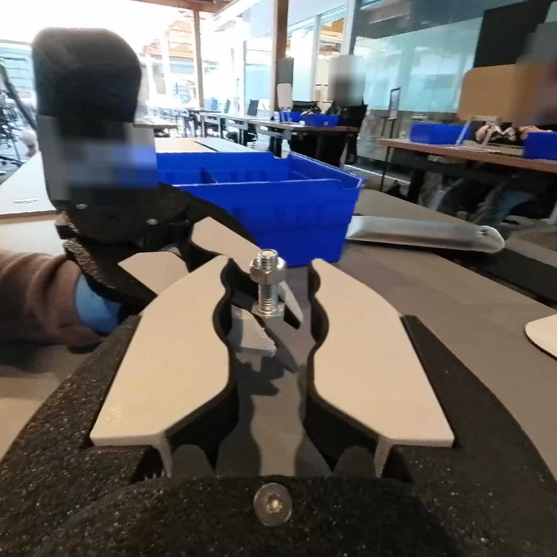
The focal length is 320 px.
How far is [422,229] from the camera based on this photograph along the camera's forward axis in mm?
471

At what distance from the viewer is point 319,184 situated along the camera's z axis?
0.33m

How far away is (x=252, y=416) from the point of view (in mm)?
196

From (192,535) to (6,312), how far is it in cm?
25.3

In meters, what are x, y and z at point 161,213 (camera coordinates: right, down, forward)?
(-0.072, -0.040, 0.195)

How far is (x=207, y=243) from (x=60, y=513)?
0.501ft

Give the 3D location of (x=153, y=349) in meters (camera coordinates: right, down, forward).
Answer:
(-0.032, 0.018, 0.080)

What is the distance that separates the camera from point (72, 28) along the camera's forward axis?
0.459 feet

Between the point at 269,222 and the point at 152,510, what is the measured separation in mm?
301

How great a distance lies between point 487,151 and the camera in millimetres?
1648

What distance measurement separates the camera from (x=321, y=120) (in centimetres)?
326.8

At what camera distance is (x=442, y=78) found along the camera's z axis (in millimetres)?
4138

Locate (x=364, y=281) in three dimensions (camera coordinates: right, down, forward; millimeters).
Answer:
(97, 3, 361)

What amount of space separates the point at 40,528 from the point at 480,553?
0.06m

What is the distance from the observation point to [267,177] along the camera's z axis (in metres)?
0.51

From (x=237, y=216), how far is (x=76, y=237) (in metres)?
0.16

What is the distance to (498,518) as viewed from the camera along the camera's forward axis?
0.05 m
